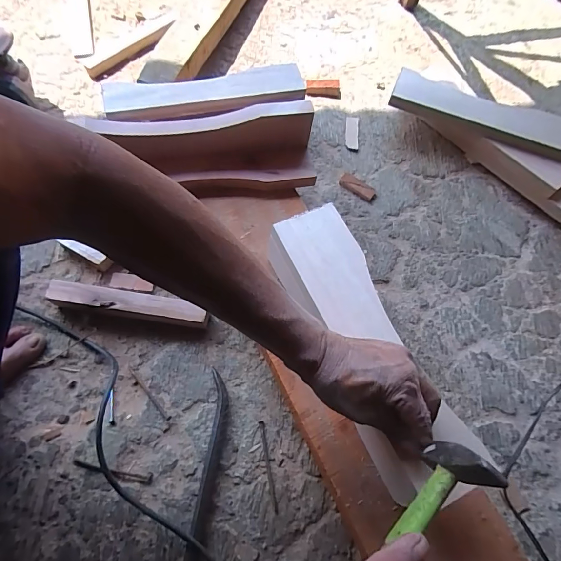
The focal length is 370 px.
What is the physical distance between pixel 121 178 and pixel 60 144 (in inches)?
1.37

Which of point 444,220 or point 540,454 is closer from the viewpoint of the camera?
point 540,454

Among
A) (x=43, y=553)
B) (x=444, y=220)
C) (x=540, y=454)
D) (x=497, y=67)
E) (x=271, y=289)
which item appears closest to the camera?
(x=271, y=289)

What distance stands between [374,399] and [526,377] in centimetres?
36.5

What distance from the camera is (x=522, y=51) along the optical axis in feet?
2.745

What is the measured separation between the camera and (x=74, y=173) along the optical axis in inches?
8.23

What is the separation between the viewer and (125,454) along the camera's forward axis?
464 millimetres

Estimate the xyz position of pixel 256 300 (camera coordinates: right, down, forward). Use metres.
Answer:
(-0.019, 0.016, 0.286)

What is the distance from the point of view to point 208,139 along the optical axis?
52.3 centimetres

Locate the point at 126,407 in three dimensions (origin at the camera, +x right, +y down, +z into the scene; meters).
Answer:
(-0.206, 0.170, 0.491)

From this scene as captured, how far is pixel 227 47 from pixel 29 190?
2.424 ft

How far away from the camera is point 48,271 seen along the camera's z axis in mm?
561

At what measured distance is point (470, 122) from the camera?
637 millimetres

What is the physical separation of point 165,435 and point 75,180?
37.1 cm

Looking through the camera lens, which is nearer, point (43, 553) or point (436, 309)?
point (43, 553)

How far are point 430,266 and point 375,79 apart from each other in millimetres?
436

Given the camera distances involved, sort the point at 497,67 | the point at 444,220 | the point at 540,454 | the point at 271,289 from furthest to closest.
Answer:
the point at 497,67 → the point at 444,220 → the point at 540,454 → the point at 271,289

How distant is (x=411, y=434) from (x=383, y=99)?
665mm

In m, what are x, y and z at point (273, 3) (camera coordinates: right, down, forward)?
(-0.017, -0.647, 0.860)

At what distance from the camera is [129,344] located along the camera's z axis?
52.8 cm

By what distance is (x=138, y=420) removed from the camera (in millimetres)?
481

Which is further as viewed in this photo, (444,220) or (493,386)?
(444,220)

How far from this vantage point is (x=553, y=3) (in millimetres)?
909
